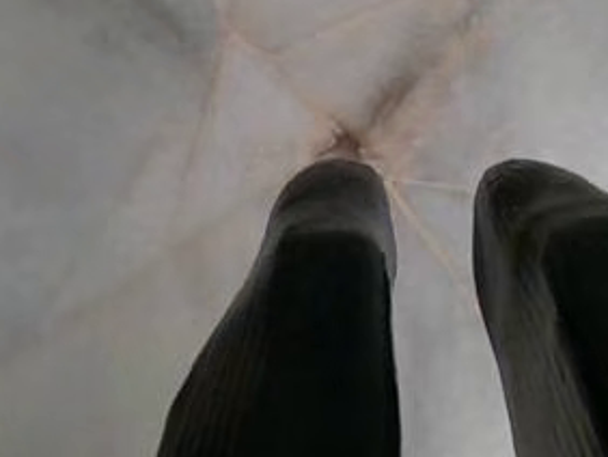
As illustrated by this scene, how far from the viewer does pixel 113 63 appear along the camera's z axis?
2.495 ft

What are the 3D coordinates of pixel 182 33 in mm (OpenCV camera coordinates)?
(-107, -173, 753)

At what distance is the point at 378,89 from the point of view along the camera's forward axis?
2.341 ft

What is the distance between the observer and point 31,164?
753 mm

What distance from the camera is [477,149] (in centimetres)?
69.5

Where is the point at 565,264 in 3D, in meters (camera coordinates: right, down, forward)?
(0.021, 0.003, 0.070)

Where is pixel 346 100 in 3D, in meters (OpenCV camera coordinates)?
(0.036, -0.108, 0.716)

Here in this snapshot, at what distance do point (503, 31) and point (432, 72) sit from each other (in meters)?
0.069

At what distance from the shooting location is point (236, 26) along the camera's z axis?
74.5 centimetres

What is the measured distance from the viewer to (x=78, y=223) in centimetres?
73.2

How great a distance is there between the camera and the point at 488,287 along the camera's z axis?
0.302ft

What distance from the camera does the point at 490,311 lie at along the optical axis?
9.3 cm

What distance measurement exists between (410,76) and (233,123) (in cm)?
15.3

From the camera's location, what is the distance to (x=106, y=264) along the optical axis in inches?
28.40

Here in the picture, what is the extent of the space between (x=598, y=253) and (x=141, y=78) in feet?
2.345
